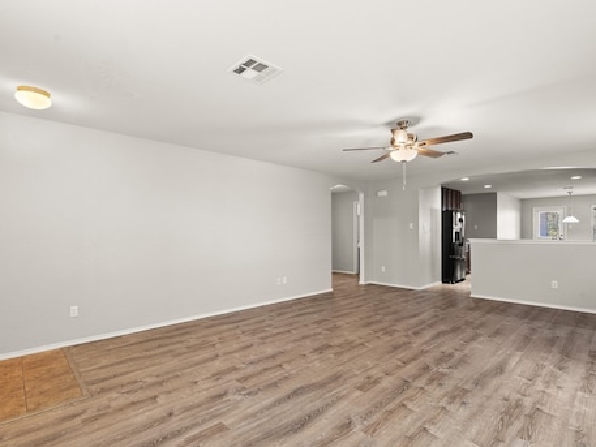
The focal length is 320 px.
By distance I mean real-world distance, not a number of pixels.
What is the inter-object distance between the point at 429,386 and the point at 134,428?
90.3 inches

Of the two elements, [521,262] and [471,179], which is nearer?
[521,262]

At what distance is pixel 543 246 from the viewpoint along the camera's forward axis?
5.86 meters

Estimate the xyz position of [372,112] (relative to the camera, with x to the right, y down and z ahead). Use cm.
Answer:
(77, -117, 353)

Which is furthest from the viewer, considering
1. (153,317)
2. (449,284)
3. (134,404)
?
(449,284)

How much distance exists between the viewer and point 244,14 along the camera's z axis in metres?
1.95

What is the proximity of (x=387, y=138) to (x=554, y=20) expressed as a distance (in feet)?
8.16

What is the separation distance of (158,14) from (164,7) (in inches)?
3.4

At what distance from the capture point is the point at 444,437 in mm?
2031

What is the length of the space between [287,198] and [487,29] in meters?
4.34

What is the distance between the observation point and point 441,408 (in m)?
2.36

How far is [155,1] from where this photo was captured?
5.97 ft

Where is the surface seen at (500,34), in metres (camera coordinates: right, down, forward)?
(1.29, -1.20, 2.19)

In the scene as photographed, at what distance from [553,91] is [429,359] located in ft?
8.98

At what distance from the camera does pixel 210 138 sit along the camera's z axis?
14.3 feet

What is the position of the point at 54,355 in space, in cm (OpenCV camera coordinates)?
(-263, 142, 328)

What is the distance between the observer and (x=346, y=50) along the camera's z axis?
2352 mm

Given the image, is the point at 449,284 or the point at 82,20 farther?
the point at 449,284

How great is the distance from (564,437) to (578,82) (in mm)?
2748

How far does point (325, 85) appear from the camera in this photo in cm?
289

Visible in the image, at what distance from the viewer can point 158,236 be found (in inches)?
173

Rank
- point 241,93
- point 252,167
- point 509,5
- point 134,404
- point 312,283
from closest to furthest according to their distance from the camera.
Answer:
point 509,5 → point 134,404 → point 241,93 → point 252,167 → point 312,283

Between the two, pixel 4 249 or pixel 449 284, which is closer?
pixel 4 249
